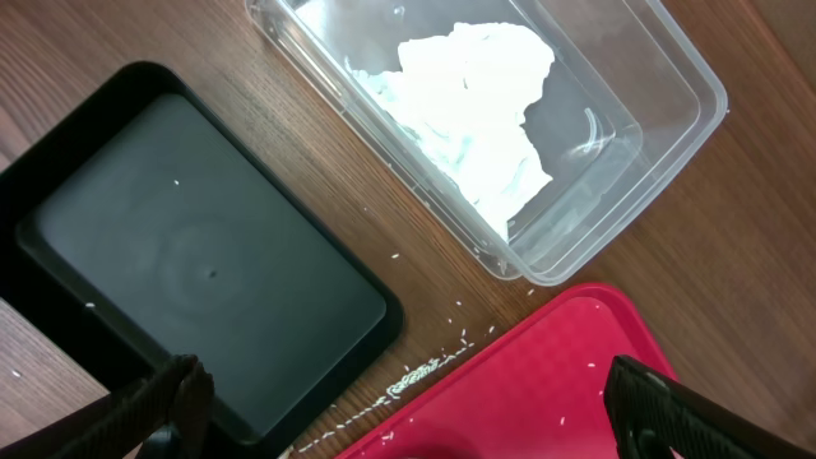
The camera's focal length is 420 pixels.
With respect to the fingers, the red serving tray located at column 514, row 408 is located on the right.
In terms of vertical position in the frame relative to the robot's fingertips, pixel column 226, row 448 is further down.
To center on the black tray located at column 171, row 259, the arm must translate left.
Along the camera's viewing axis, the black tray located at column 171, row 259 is 13 inches out.
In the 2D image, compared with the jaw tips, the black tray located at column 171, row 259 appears higher.
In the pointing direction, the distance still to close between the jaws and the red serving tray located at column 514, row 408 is 7 inches.
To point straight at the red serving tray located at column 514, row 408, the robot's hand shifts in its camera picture down.
